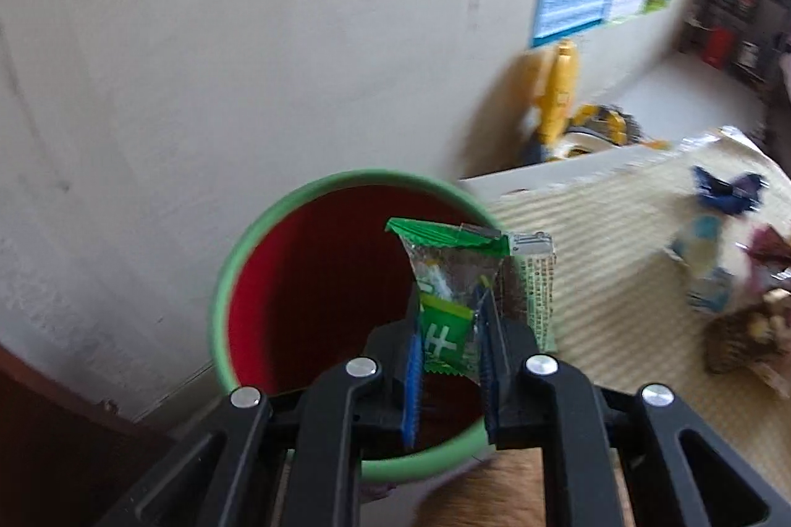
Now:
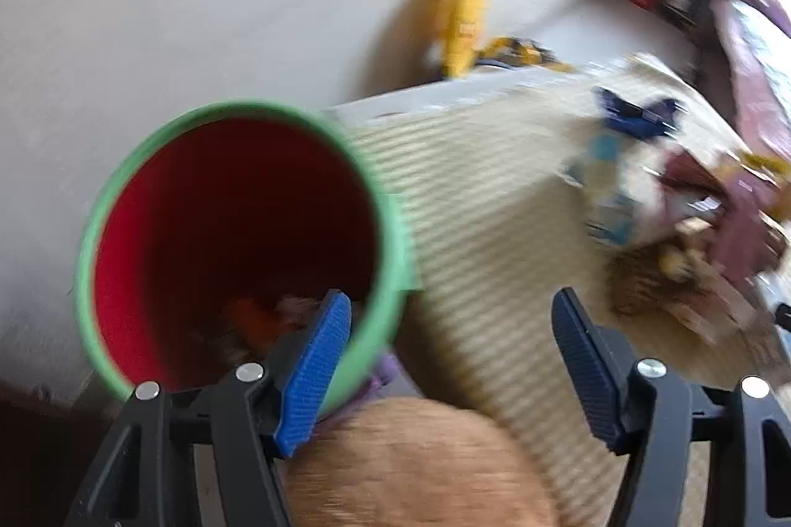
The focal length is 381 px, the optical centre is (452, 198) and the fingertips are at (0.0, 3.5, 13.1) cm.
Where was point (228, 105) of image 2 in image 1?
[370, 173]
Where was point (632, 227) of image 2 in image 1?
[727, 297]
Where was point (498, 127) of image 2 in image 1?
[612, 205]
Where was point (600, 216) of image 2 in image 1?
[700, 287]
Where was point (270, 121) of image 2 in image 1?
[410, 190]
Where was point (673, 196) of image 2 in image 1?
[759, 268]
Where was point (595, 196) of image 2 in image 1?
[697, 271]
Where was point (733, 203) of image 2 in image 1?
out of view
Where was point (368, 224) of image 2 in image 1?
[505, 291]
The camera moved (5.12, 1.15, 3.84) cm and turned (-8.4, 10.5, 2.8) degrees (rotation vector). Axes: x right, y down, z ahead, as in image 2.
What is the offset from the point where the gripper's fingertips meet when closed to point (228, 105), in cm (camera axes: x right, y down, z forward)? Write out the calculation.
Same point in image 1: (370, 173)
Lens distortion: too large to triangulate
Estimated depth ≈ 25.7 cm
Right of the camera ≈ -17.7 cm
Down from the camera ≈ -7.4 cm
From the fingertips = (right, down, depth) - fingertips = (-17.7, -7.4, 25.7) - (0.0, 3.5, 13.1) = (-17.7, -10.9, 12.6) cm
Between the fingers? no
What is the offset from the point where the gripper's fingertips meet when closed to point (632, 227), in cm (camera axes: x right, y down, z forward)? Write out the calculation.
Same point in image 1: (727, 297)
Lens distortion: too large to triangulate
Estimated depth ≈ 26.3 cm
Right of the camera ≈ 13.5 cm
Down from the camera ≈ 2.2 cm
From the fingertips = (right, down, depth) - fingertips = (13.5, 2.2, 26.3) - (0.0, 3.5, 13.1) = (13.5, -1.3, 13.2) cm
Between the fingers? no
